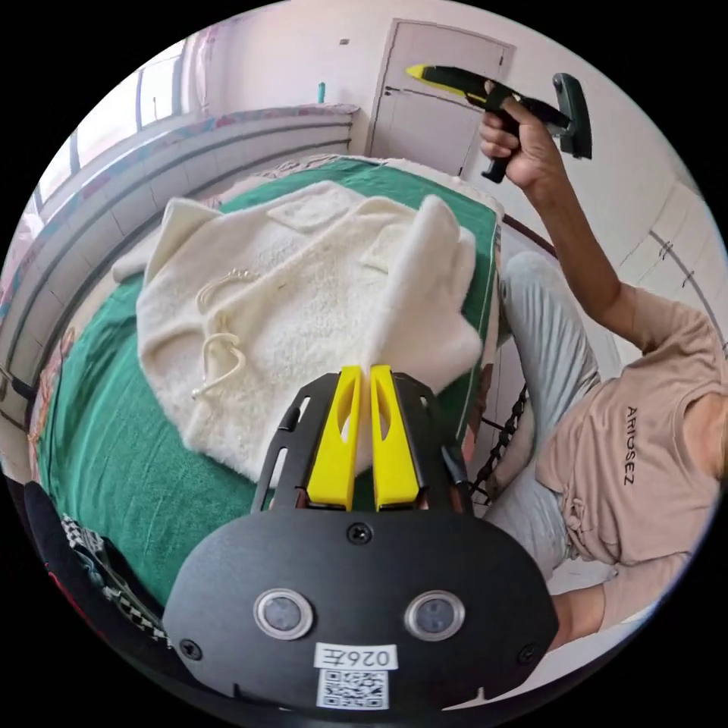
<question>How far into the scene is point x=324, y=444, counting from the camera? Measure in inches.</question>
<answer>~3.1 in</answer>
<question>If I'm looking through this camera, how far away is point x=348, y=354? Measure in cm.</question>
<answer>~25.2 cm</answer>
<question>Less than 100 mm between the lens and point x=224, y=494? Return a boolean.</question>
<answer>false</answer>
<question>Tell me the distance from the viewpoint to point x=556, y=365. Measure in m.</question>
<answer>~0.339 m</answer>
